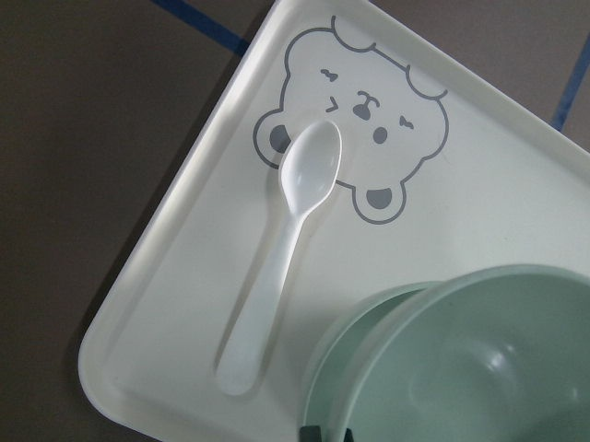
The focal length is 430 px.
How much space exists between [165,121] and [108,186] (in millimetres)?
46

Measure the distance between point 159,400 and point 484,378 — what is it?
0.165 meters

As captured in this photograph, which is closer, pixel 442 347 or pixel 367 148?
pixel 442 347

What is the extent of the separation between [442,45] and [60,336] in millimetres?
279

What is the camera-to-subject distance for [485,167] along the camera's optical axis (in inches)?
10.86

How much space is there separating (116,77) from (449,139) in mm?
199

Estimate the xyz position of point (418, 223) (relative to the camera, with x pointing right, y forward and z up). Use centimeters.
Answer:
(7.6, 26.4, 0.0)

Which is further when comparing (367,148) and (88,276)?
(367,148)

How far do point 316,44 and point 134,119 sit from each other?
113mm

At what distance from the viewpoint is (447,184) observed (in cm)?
27.0

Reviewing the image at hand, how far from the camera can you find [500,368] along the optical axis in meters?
0.204

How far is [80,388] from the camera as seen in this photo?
22.0 cm

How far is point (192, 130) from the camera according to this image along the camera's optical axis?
23.6 cm

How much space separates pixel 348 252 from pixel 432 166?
0.077 metres

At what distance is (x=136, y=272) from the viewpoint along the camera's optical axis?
224 mm

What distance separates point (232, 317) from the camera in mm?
237

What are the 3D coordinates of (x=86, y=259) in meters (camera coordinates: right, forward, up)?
(-0.109, 0.223, -0.019)

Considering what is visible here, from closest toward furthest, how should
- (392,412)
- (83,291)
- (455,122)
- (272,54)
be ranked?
(392,412) < (83,291) < (272,54) < (455,122)

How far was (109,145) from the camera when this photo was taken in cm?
22.7

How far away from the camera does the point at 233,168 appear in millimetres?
239

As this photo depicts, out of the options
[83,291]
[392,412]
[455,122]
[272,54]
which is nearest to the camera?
[392,412]

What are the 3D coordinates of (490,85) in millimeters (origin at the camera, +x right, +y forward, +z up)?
(123, 270, 87)

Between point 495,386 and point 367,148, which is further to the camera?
point 367,148
